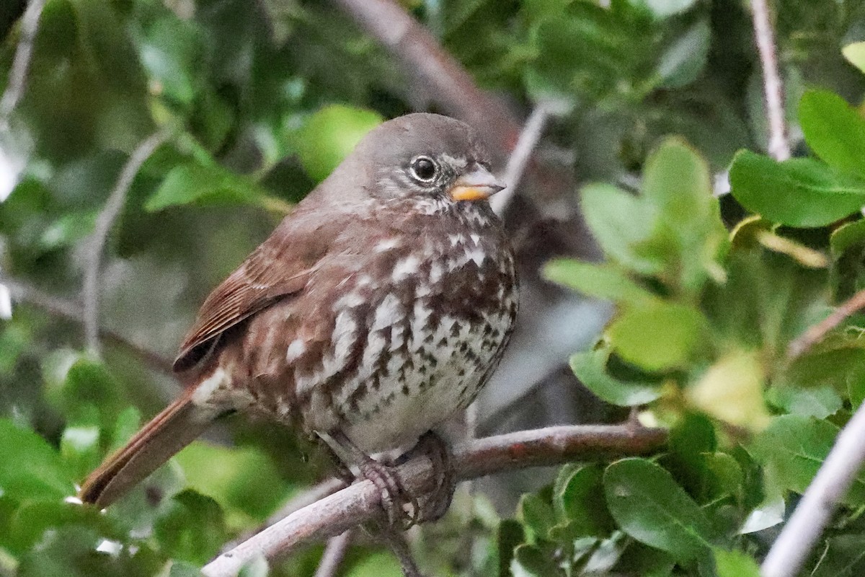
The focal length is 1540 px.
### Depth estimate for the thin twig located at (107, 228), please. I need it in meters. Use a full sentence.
The thin twig located at (107, 228) is at a depth of 0.549 meters.

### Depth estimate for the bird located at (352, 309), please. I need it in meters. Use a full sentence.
The bird located at (352, 309) is at a depth of 0.475 meters.

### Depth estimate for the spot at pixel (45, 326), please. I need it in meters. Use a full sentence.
The spot at pixel (45, 326) is at a depth of 0.595 meters.

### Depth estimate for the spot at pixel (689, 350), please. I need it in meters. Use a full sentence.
The spot at pixel (689, 350) is at a depth of 0.338 meters.

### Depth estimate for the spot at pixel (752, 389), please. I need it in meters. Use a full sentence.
The spot at pixel (752, 389) is at a depth of 0.328 meters.

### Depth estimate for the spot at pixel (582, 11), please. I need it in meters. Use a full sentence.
The spot at pixel (582, 11) is at a depth of 0.470 meters.

